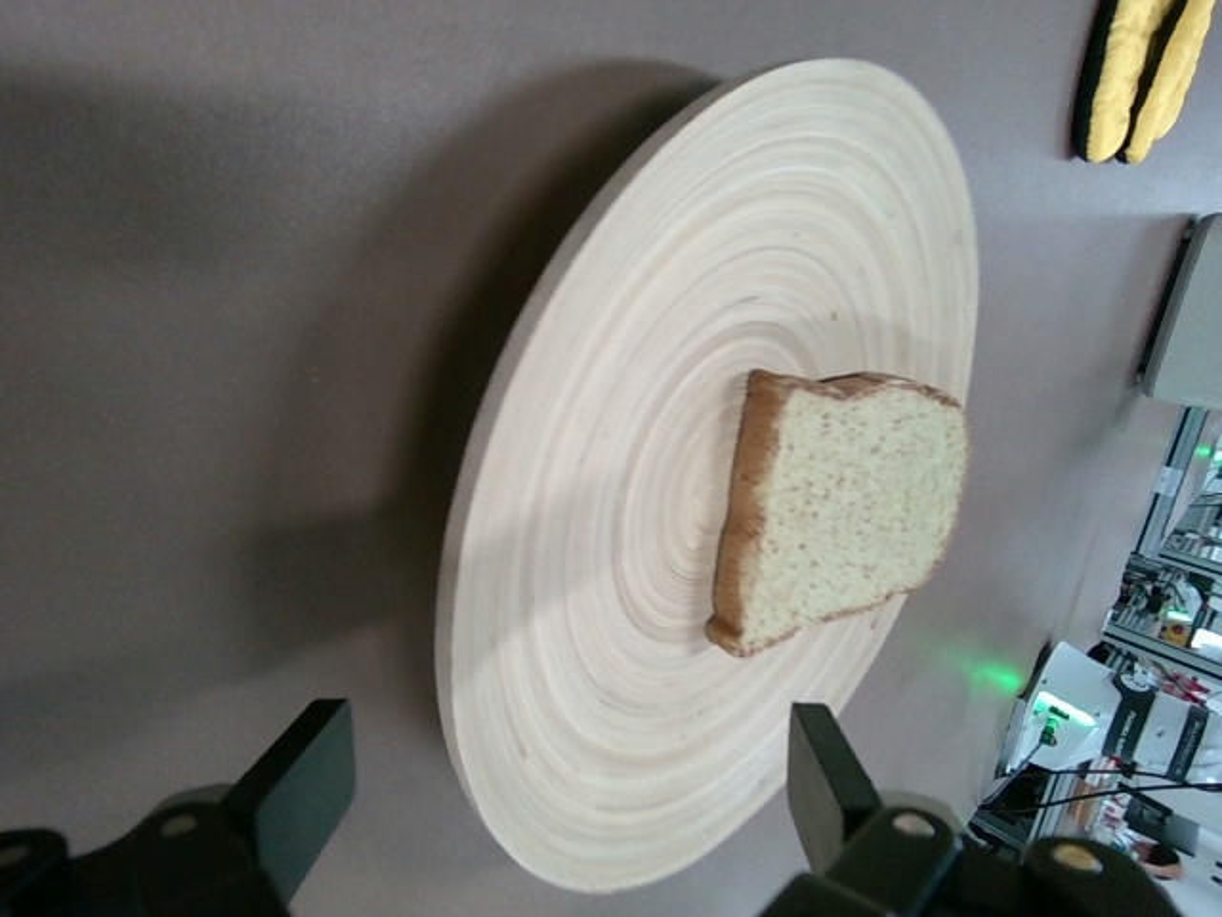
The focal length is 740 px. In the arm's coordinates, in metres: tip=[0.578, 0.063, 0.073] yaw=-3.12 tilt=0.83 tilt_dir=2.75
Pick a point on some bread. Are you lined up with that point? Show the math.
Bread: pixel (850, 463)
Going straight down, the gripper lands at: (469, 670)
Error right in the picture ≈ 0.193 m
Error up in the picture ≈ -0.001 m
Picture right, in the arm's axes = (cos(yaw), sin(yaw)) = (cos(-3.12), sin(-3.12)) = (-1.000, -0.022)
Picture up, in the arm's axes = (-sin(yaw), cos(yaw)) = (0.022, -1.000)
Move = error right × picture right + error up × picture up = 0.193 × (-1.000, -0.022) + (-0.001) × (0.022, -1.000) = (-0.193, -0.003) m
Target = tip + move = (0.578, 0.063) + (-0.193, -0.003) = (0.385, 0.060) m
Length of the move = √((-0.193)² + (-0.003)²) = 0.193 m
Lined up (within 0.02 m)? 0.193 ≥ 0.02, so no
